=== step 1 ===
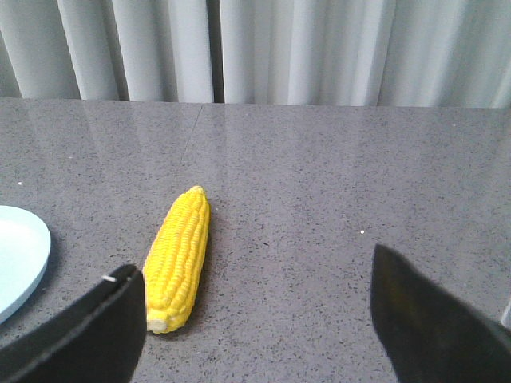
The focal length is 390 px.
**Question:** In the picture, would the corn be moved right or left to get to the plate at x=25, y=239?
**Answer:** left

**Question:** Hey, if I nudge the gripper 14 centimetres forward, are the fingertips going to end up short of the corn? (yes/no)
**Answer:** yes

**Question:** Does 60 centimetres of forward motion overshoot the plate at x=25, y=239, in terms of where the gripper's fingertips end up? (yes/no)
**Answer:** yes

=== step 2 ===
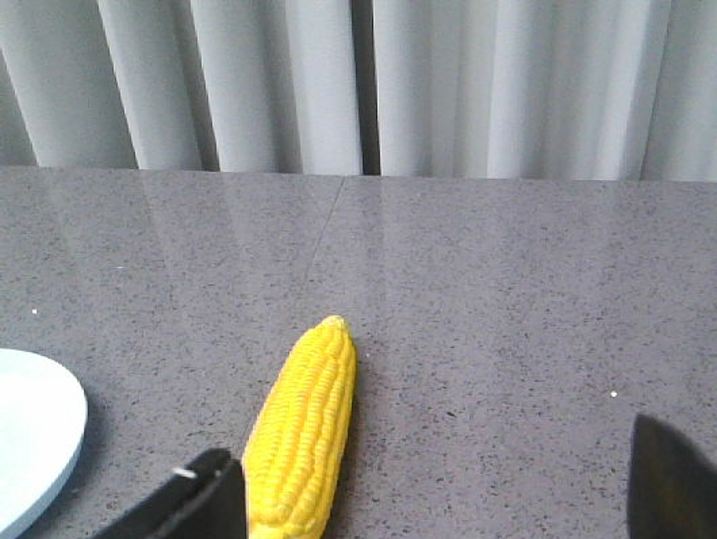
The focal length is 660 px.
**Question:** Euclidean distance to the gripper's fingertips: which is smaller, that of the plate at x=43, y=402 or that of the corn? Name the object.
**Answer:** the corn

